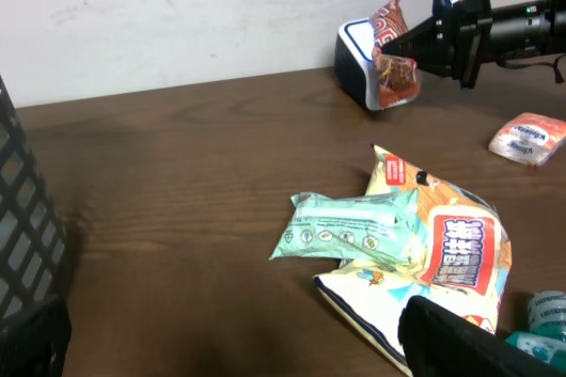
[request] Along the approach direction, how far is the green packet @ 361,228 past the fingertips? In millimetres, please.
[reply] About 172 millimetres, forward only.
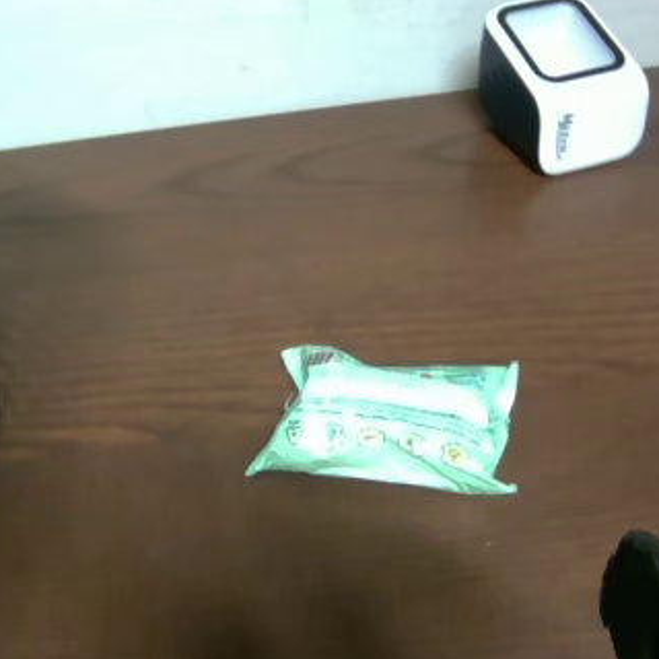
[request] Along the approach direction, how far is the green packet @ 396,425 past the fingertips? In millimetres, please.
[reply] About 197 millimetres, forward only.
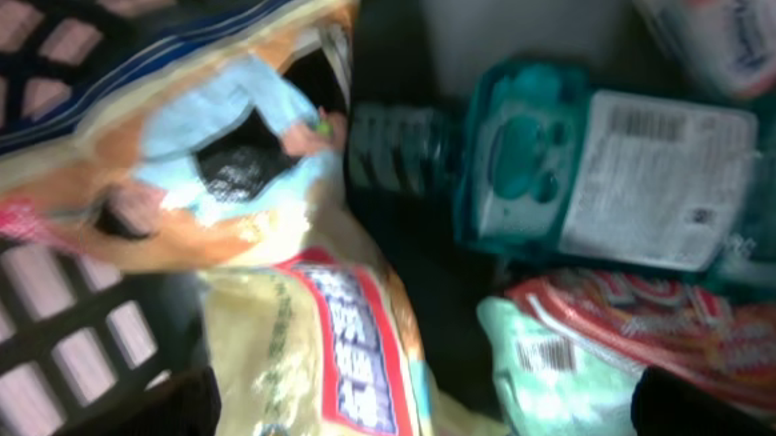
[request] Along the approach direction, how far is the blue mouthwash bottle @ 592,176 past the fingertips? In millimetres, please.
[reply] About 73 millimetres, forward only.
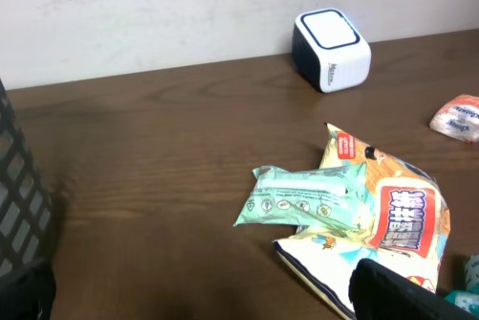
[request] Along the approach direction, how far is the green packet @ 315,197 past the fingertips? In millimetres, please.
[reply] About 172 millimetres, forward only.
